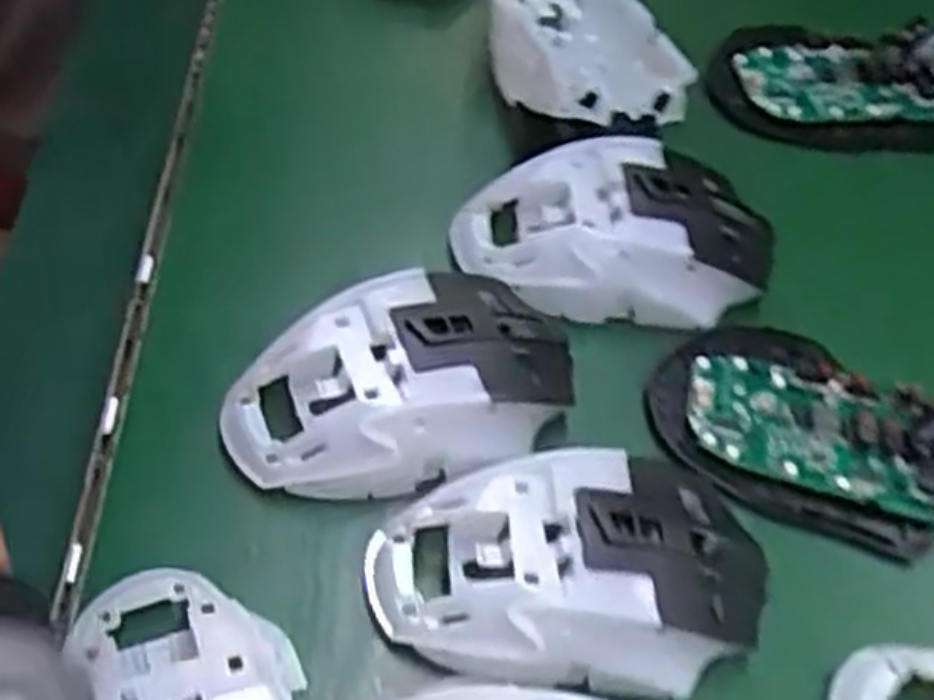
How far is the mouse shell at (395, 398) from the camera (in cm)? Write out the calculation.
Edges: (224, 446), (560, 326)
Actual span ≈ 11.4 cm
Span in pixels = √((560 - 224)² + (446 - 326)²) = 357 px
Focal length ≈ 1150 px
Distance = focal length × actual span / span in pixels = 1150 × 11.4 / 357 = 36.7 cm
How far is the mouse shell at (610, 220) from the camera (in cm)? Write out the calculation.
Edges: (449, 226), (773, 247)
Actual span ≈ 11.6 cm
Span in pixels = √((773 - 449)² + (247 - 226)²) = 325 px
Distance = focal length × actual span / span in pixels = 1150 × 11.6 / 325 = 41.0 cm
